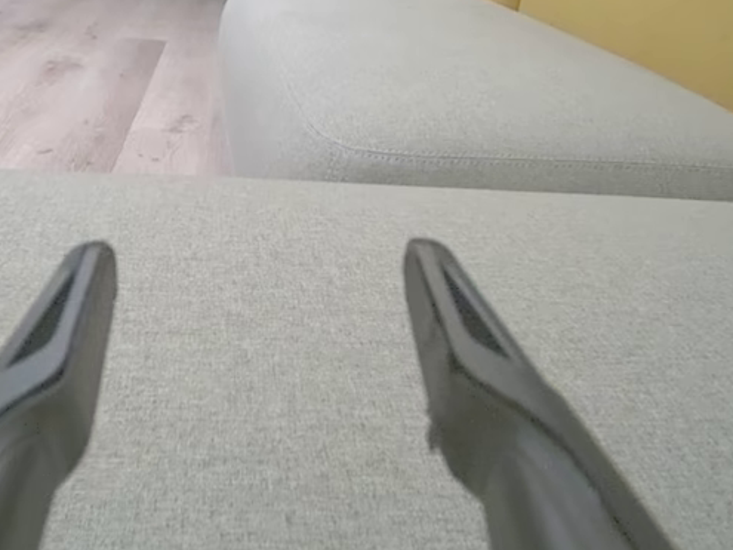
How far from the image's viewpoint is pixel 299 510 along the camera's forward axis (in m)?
0.229

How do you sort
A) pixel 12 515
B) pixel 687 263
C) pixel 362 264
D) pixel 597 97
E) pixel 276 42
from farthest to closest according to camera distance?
pixel 276 42 → pixel 597 97 → pixel 687 263 → pixel 362 264 → pixel 12 515

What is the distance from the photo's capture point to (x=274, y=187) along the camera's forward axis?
458 millimetres

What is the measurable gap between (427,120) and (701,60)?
21.74 inches

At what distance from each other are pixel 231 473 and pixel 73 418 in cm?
16.2

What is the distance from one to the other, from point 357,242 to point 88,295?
0.298 m

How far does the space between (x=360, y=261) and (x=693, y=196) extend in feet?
1.635

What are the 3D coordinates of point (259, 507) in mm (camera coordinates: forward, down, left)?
(227, 71, 33)

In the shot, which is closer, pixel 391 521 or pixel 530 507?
pixel 530 507

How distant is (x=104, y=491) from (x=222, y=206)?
0.719ft

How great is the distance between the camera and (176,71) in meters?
1.944

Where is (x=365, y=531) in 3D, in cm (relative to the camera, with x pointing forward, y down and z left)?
(22.7, 7.6, 0.1)

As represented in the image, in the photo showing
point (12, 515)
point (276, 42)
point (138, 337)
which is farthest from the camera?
point (276, 42)

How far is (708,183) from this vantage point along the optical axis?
0.746 metres

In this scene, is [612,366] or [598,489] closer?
[598,489]

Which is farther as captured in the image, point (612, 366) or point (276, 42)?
point (276, 42)

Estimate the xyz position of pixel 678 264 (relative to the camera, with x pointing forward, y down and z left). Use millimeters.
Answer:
(411, -7, -163)

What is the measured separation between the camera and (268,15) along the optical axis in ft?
3.717

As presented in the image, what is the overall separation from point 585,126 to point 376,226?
415mm

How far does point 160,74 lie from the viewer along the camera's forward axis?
1900mm

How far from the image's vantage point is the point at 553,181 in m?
0.698

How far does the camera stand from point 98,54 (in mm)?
2018

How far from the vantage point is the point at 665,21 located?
1133 millimetres
